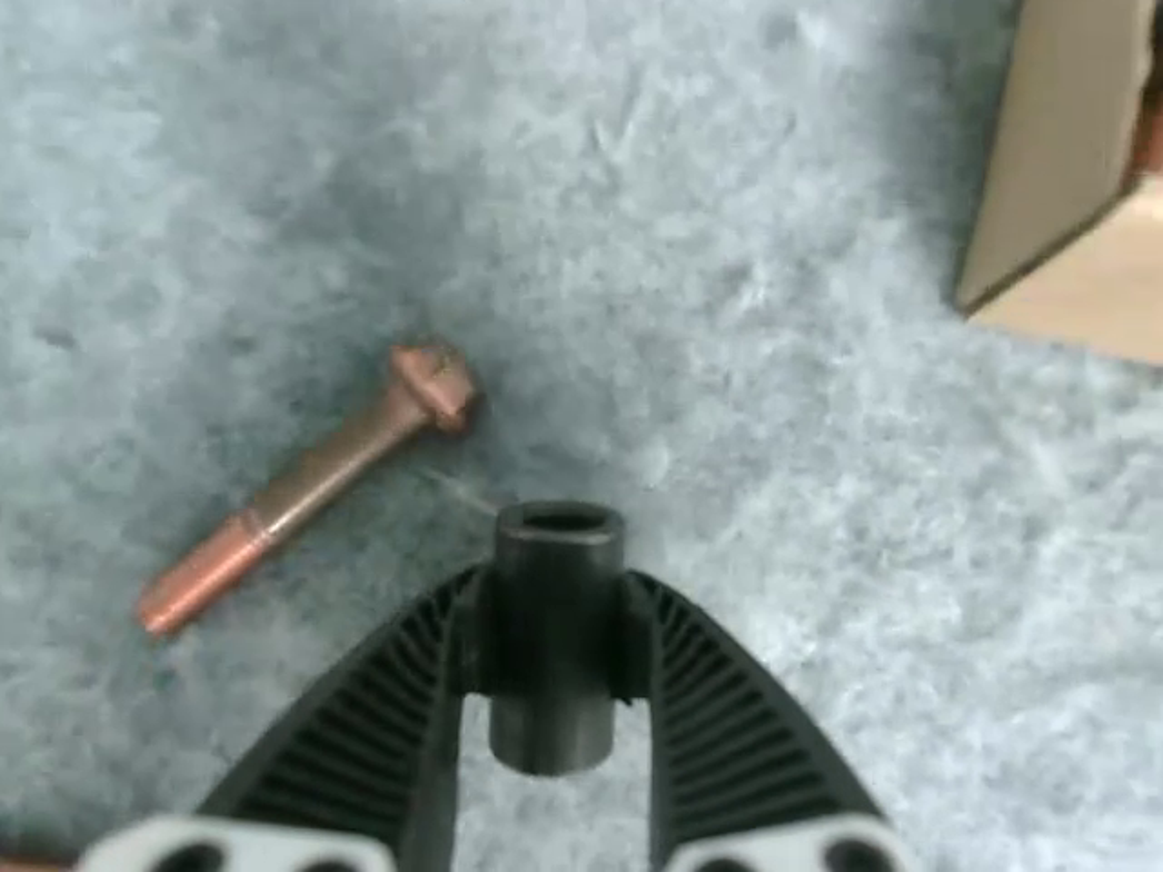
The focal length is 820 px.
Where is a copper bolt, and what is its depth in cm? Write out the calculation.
Location: (309, 491)
Edges: (150, 583), (464, 362)
Span in the image = sqrt((464 - 150)^2 + (583 - 362)^2) = 384 px
Physical span: about 7.3 cm
Distance from the camera = focal length * physical span / span in the image = 820 * 7.3 / 384 = 15.6 cm
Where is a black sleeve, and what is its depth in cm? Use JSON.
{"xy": [556, 545], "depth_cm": 11.3}
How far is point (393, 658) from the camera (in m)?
0.101
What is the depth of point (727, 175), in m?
0.162
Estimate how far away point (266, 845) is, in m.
0.069
